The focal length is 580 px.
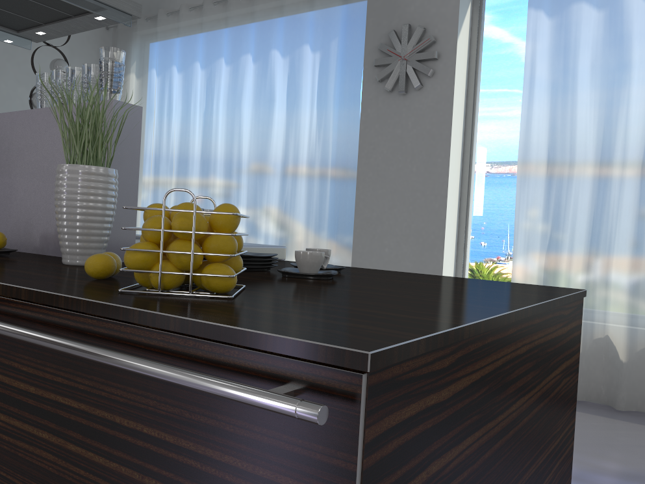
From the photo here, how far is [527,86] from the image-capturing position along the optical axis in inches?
152

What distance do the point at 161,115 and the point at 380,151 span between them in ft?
8.51

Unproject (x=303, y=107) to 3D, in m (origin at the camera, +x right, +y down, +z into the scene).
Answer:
(-0.16, -1.14, 4.89)

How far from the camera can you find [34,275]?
1.13 meters

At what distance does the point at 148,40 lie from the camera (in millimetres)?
5981

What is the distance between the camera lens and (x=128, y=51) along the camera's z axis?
6.16 m

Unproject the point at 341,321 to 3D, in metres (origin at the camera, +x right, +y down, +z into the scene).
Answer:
(0.03, 0.11, 0.78)

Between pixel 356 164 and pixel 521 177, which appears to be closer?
pixel 521 177

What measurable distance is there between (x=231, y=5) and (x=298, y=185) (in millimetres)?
1834

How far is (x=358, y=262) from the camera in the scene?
4.44 metres

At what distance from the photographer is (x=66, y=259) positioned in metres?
1.42

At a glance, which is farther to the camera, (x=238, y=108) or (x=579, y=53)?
(x=238, y=108)

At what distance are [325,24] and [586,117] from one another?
7.27 feet

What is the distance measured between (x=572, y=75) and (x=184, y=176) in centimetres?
356

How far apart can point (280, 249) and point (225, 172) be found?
323 cm

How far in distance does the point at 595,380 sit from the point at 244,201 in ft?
10.2

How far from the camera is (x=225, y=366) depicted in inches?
27.2

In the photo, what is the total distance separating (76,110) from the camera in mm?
1388

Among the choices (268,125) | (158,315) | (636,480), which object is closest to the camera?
(158,315)

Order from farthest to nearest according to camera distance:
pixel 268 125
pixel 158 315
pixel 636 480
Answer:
pixel 268 125 → pixel 636 480 → pixel 158 315

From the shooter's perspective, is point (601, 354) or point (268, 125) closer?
point (601, 354)

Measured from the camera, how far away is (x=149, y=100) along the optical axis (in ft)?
19.6

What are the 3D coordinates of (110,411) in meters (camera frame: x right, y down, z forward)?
(-0.30, 0.24, 0.81)
